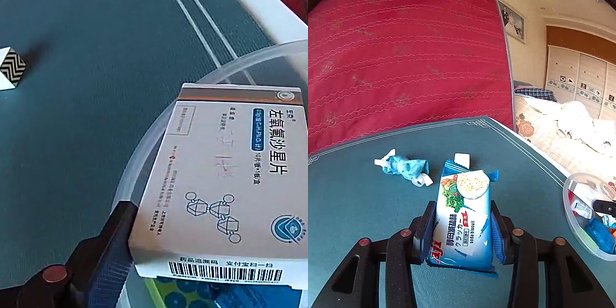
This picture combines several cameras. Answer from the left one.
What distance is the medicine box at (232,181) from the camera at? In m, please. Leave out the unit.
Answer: 0.118
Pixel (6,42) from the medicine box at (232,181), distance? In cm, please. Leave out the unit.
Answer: 36.8
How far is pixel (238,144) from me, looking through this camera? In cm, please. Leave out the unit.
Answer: 12.9
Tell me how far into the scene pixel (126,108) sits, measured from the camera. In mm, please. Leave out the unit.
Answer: 253
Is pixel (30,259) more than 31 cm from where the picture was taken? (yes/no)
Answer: no
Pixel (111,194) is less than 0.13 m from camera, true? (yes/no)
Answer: no
